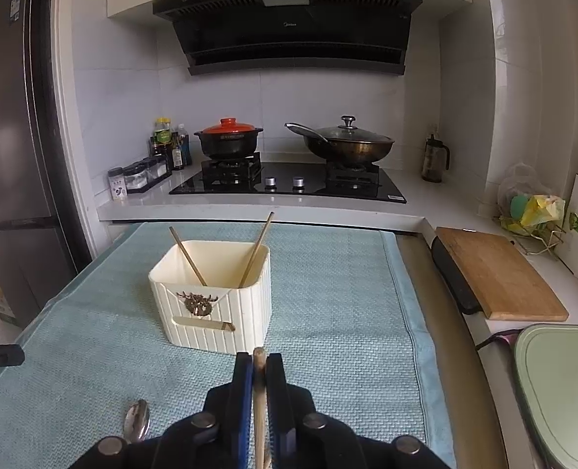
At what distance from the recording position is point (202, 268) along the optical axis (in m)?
0.487

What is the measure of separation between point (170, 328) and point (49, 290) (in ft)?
3.590

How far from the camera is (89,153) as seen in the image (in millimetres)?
826

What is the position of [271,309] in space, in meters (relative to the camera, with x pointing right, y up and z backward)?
(-0.030, -0.132, -0.525)

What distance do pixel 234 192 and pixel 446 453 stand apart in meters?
0.861

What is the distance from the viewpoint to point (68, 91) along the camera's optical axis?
67.5cm

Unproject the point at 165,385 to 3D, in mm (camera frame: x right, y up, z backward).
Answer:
(-173, -210, -361)

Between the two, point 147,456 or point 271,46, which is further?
point 271,46

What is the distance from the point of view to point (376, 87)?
45.41 inches

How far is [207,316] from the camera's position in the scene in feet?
1.285

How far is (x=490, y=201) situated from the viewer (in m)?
0.796

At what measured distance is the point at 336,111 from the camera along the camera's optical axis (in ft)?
4.027

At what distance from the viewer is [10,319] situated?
4.381ft

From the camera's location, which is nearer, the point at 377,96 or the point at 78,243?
the point at 78,243

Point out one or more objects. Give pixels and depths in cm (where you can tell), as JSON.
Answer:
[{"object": "wok", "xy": [347, 143], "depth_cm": 89.8}, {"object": "red-lidded pot", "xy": [230, 136], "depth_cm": 99.1}, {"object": "wooden cutting board", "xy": [497, 270], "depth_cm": 49.5}, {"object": "holder", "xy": [213, 305], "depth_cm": 38.0}, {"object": "fridge", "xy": [2, 138]}, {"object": "single wooden chopstick", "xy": [259, 412]}]

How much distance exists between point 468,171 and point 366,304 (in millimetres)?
705

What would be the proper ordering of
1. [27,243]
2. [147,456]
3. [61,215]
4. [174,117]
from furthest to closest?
[174,117]
[27,243]
[61,215]
[147,456]

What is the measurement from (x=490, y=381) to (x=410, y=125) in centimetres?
113.0
